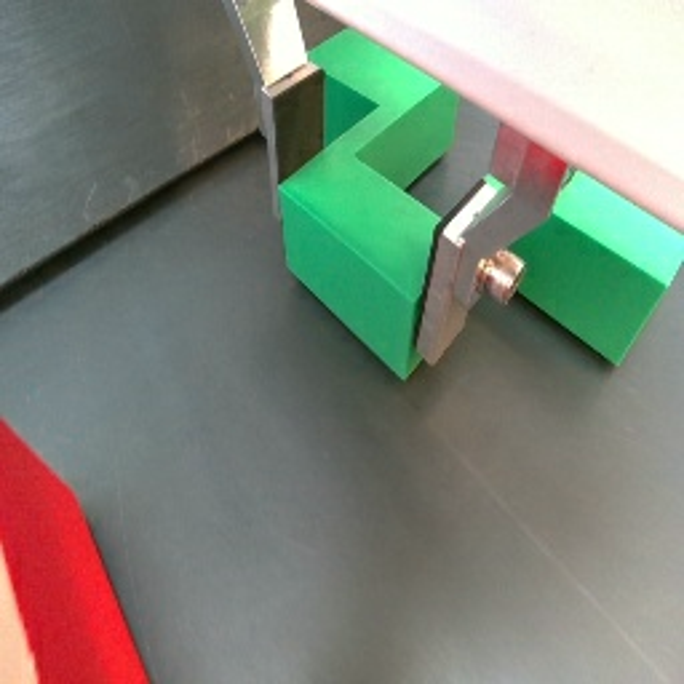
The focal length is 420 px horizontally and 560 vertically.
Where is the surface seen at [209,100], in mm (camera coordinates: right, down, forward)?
(-60, -88, 200)

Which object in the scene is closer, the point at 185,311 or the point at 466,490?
the point at 466,490

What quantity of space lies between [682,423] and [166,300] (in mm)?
188

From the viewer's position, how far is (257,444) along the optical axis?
13.7 centimetres

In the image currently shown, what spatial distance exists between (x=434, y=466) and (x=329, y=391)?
0.130 ft

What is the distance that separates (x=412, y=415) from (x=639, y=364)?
0.083m

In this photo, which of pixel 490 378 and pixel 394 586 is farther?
pixel 490 378

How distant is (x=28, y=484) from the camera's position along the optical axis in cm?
9.3

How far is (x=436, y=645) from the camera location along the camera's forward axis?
0.353ft

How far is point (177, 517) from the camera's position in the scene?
12.6 centimetres

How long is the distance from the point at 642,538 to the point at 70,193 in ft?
0.739

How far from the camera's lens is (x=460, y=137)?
8.53 inches

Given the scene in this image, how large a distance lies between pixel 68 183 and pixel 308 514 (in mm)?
145

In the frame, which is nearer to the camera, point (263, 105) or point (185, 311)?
point (263, 105)

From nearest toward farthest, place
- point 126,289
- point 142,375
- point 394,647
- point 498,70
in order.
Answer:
point 498,70, point 394,647, point 142,375, point 126,289

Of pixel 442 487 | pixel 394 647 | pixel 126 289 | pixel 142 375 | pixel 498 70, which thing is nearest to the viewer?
pixel 498 70

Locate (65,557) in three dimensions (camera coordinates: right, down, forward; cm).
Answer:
(-6.0, 3.6, 9.3)

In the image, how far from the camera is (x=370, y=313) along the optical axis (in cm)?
14.8

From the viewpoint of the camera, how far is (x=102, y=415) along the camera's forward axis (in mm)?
144

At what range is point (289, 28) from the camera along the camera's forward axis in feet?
0.466

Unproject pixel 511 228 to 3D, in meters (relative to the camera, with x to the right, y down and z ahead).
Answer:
(0.043, -0.021, 0.101)

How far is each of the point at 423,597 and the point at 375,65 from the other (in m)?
0.177

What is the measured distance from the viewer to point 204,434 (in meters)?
0.140
